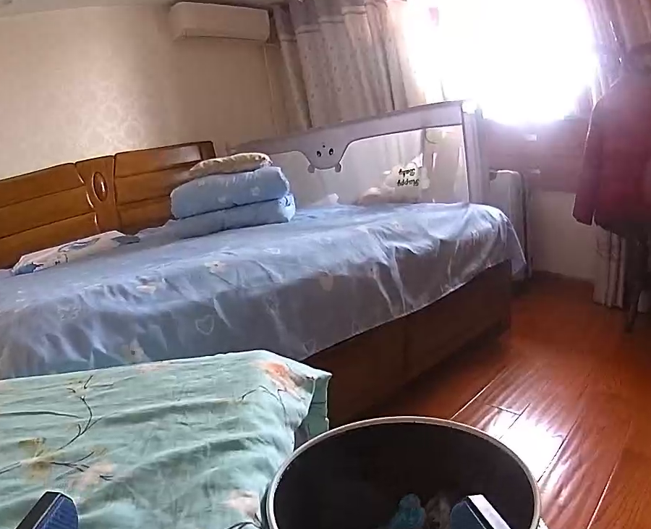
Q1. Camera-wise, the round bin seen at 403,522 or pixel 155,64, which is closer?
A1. round bin seen at 403,522

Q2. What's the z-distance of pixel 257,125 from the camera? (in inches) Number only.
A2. 137.2

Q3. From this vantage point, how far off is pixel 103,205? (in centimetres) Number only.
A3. 256.3

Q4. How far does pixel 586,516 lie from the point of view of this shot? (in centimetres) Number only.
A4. 72.4

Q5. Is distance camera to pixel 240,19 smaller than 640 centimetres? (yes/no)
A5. yes

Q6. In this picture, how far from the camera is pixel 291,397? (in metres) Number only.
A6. 0.468

